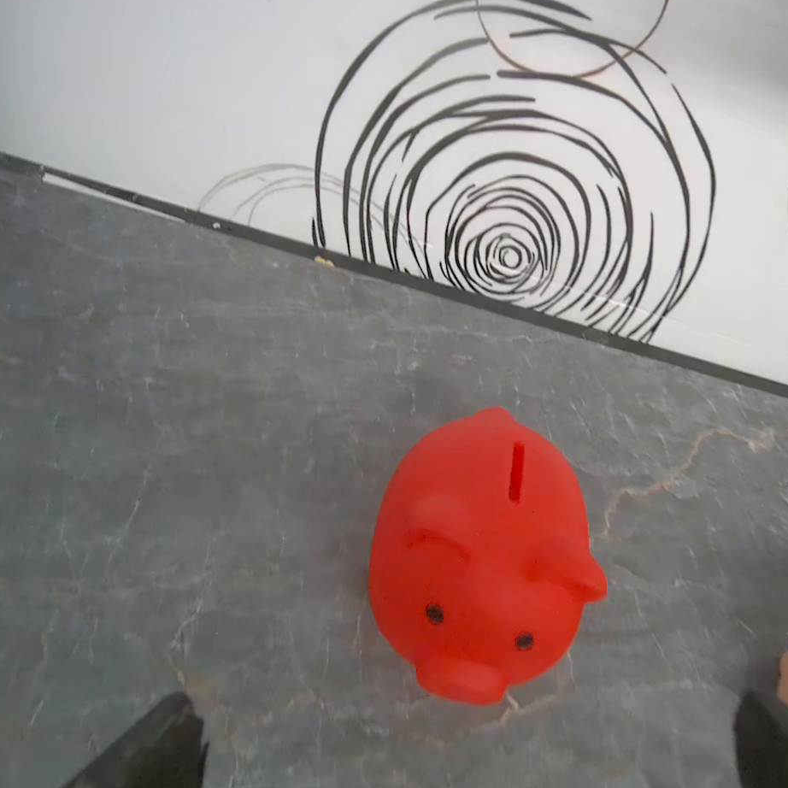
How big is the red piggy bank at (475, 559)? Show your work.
Real size ≈ 10.3 cm
Edge pixels: (378, 624), (580, 490)
Size in the image = sqrt((580 - 378)^2 + (624 - 490)^2) = 242 px
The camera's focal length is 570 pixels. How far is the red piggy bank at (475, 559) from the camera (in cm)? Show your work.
Depth = focal length * real size / size in the image = 570 * 10.3 / 242 = 24.3 cm
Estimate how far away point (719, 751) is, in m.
0.300
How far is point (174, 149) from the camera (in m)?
0.447
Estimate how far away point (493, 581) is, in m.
0.222
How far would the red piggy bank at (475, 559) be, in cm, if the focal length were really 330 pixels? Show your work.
Depth = focal length * real size / size in the image = 330 * 10.3 / 242 = 14.0 cm
